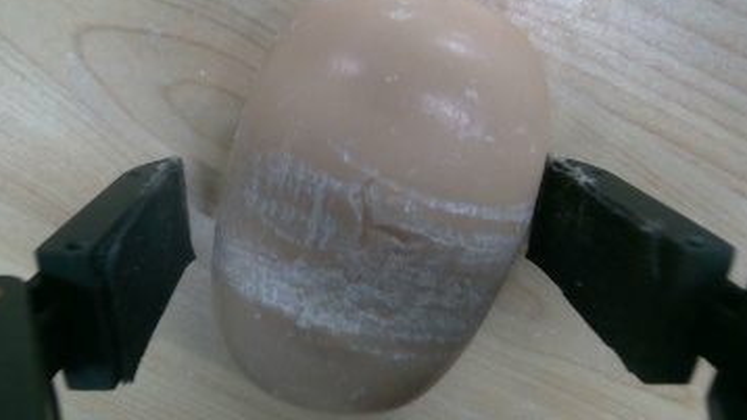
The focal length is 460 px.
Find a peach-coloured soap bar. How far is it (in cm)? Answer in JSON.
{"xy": [387, 164], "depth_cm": 6.9}
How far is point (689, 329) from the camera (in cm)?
6.2
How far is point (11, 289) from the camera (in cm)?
5.9
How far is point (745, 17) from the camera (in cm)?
8.8
